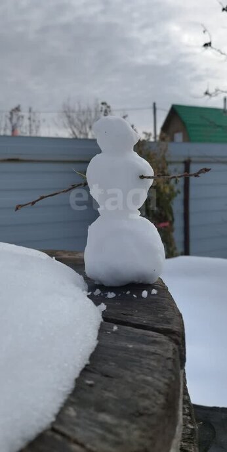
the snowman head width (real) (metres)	0.051
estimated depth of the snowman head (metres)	0.634
